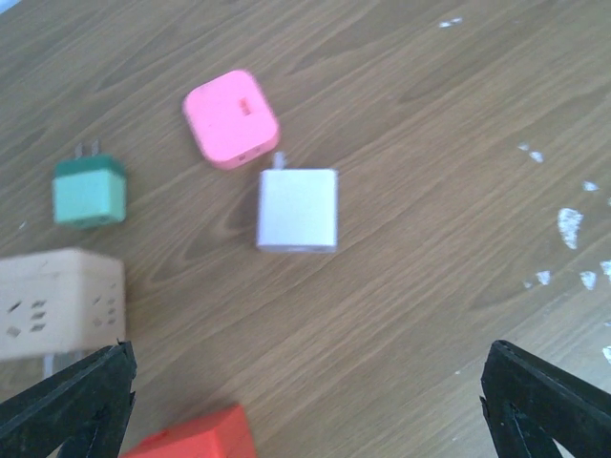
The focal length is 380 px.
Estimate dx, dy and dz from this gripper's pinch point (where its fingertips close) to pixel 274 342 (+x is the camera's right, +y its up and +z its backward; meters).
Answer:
(-0.020, -0.038, -0.152)

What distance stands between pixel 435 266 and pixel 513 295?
2.02 inches

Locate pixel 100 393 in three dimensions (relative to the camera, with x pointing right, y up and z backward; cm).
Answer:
(-4.4, -3.5, -8.1)

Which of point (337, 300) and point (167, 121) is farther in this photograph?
point (167, 121)

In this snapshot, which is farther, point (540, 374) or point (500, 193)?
point (500, 193)

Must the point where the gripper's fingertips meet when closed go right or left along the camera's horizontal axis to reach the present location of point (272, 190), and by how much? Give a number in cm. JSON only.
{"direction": "left", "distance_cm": 2.1}

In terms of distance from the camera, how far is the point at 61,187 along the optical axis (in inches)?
10.09

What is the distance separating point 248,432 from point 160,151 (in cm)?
20.9

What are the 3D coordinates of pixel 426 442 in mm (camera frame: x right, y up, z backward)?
(74, -127, -225)

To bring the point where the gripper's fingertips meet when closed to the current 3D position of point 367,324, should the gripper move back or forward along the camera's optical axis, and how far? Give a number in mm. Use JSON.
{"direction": "forward", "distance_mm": 149}

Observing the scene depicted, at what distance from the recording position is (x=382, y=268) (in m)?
0.251

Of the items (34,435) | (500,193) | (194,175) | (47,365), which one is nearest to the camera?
(34,435)

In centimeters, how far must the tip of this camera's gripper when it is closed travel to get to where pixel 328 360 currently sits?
15.4

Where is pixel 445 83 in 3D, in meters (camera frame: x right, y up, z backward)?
(0.105, 0.111, -0.277)

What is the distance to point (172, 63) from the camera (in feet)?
0.993

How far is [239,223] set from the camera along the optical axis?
267mm

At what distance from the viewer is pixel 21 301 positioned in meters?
0.208

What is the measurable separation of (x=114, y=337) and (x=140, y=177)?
117 mm

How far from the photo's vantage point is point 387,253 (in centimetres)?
25.3

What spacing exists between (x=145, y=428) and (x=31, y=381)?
0.089m

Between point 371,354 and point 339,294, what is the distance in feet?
0.142

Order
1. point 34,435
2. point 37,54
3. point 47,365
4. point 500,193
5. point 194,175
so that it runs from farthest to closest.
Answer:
point 37,54 → point 194,175 → point 500,193 → point 47,365 → point 34,435

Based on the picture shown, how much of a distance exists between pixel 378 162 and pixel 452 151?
5.3cm

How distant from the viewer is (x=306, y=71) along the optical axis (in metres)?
0.290

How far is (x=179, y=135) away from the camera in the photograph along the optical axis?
28.7 cm

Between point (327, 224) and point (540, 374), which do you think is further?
point (327, 224)

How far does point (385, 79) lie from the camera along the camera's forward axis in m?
0.282
